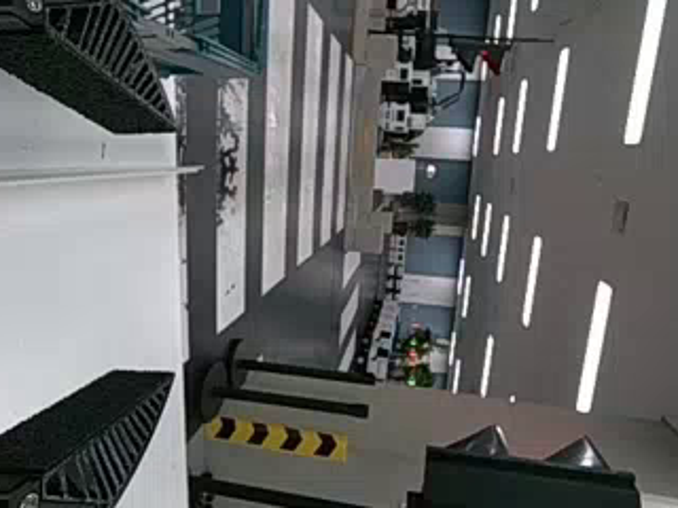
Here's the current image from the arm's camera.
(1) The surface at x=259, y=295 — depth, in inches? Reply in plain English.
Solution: In camera coordinates, the surface at x=259, y=295 has a depth of 127.0 inches.
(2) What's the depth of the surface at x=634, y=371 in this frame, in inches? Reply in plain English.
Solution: The distance between the lens and the surface at x=634, y=371 is 128.3 inches.
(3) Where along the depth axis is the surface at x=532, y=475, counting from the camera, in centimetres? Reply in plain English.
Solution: The surface at x=532, y=475 lies at roughly 159.4 centimetres from the camera.
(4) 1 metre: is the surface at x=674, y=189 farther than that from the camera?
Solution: Yep.
